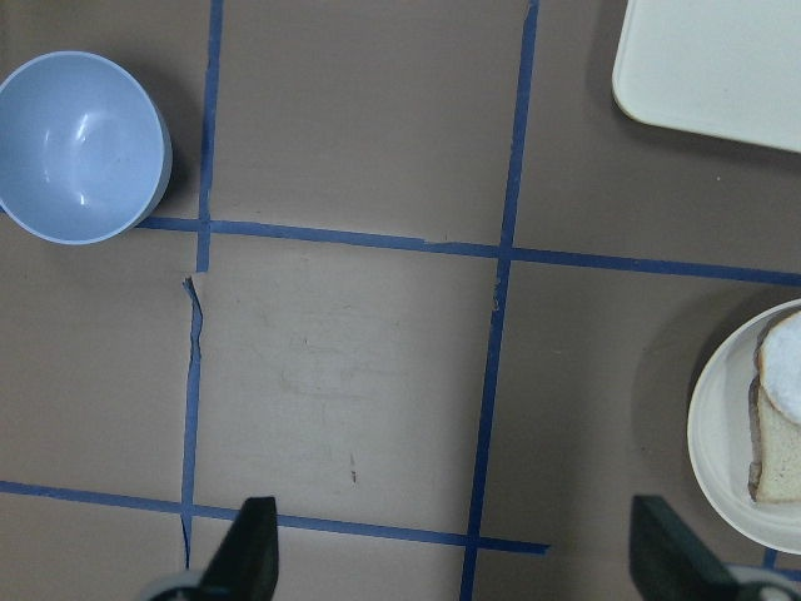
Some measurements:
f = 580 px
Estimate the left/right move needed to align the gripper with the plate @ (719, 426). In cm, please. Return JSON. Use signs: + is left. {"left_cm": -23.2}
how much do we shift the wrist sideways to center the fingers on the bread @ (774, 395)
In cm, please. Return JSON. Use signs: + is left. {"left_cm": -26.1}
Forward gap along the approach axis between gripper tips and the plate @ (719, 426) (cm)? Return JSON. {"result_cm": 28.9}
